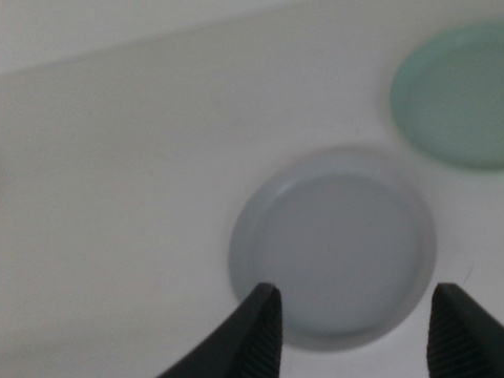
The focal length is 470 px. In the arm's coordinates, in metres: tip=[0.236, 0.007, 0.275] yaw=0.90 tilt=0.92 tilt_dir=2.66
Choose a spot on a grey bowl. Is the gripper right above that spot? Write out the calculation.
Grey bowl: at (335, 247)
Going straight down, the gripper lands: below the picture
Offset right in the picture ≈ -0.066 m
Offset up in the picture ≈ 0.141 m
Picture right, in the arm's axes = (cos(yaw), sin(yaw)) = (cos(0.90), sin(0.90)) = (0.622, 0.783)
Picture up, in the arm's axes = (-sin(yaw), cos(yaw)) = (-0.783, 0.622)
Move = offset right × picture right + offset up × picture up = -0.066 × (0.622, 0.783) + 0.141 × (-0.783, 0.622) = (-0.151, 0.036) m
Goal = tip + move = (0.236, 0.007) + (-0.151, 0.036) = (0.085, 0.043) m
Distance to move = √((-0.151)² + 0.036²) = 0.155 m
Lined up (within 0.02 m)? 0.155 ≥ 0.02, so no
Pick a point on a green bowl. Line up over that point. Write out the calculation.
Green bowl: at (489, 96)
Going straight down, the gripper lands: below the picture
Offset right in the picture ≈ 0.088 m
Offset up in the picture ≈ 0.280 m
Picture right, in the arm's axes = (cos(yaw), sin(yaw)) = (cos(0.90), sin(0.90)) = (0.622, 0.783)
Picture up, in the arm's axes = (-sin(yaw), cos(yaw)) = (-0.783, 0.622)
Move = offset right × picture right + offset up × picture up = 0.088 × (0.622, 0.783) + 0.280 × (-0.783, 0.622) = (-0.165, 0.243) m
Goal = tip + move = (0.236, 0.007) + (-0.165, 0.243) = (0.071, 0.250) m
Distance to move = √((-0.165)² + 0.243²) = 0.294 m
Lined up to begin with (within 0.02 m)? 0.294 ≥ 0.02, so no
